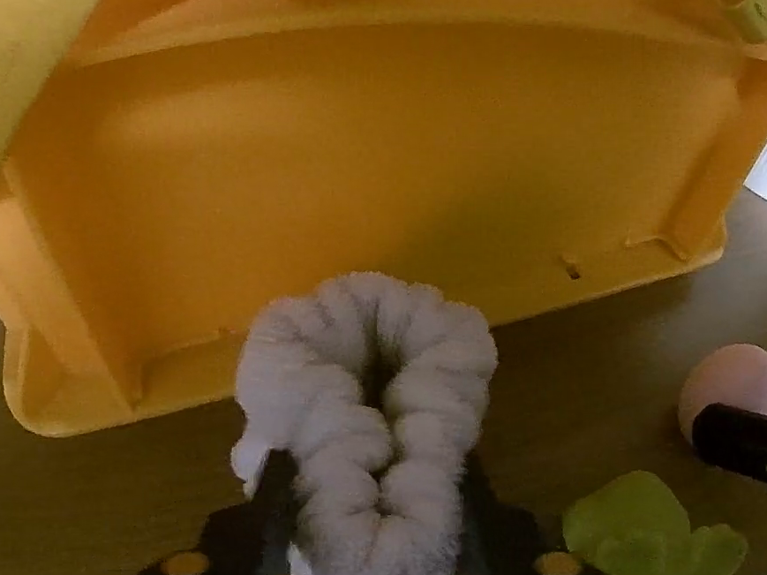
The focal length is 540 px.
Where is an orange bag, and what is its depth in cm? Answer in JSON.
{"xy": [358, 151], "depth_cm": 11.3}
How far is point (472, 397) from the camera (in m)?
0.116
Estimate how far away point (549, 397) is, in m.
0.170
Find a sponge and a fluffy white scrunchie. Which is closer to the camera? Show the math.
Sponge: pixel (735, 379), depth ~ 13.8 cm
Fluffy white scrunchie: pixel (367, 424), depth ~ 10.7 cm
Depths: 10.7 < 13.8
Closer to the camera: fluffy white scrunchie
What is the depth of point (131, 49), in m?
0.066
